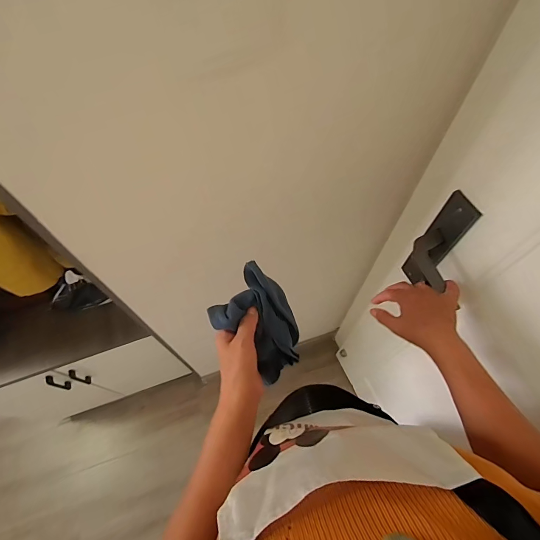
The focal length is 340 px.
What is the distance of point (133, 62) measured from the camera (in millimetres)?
606

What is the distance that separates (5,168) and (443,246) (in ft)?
2.32

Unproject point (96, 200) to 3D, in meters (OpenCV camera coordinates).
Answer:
(-0.338, -0.134, 0.632)

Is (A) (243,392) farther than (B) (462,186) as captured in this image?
No

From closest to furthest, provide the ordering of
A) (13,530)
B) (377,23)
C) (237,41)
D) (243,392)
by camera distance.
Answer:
(243,392), (377,23), (237,41), (13,530)

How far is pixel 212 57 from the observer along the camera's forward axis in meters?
0.65

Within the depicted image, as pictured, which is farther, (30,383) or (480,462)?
(30,383)

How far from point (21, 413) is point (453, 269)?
1.58 metres

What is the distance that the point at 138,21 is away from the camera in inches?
23.01

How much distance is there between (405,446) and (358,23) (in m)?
0.62

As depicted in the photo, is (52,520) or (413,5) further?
(52,520)

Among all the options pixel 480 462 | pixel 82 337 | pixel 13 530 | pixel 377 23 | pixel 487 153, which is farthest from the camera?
pixel 13 530

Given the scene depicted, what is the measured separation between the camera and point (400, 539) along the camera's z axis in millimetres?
212

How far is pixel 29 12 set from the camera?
48.7 cm

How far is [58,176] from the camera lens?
0.57 m

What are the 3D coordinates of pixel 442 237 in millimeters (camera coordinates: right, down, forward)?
(274, -51, 567)

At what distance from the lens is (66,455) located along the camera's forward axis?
4.331ft

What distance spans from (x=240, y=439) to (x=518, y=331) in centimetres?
44.8

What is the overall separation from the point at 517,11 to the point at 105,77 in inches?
23.65

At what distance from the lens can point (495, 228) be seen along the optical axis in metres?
0.49

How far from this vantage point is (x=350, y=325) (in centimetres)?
127.8

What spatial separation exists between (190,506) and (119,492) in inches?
54.82

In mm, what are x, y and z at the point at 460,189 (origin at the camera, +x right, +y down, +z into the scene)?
(274, -117, 515)
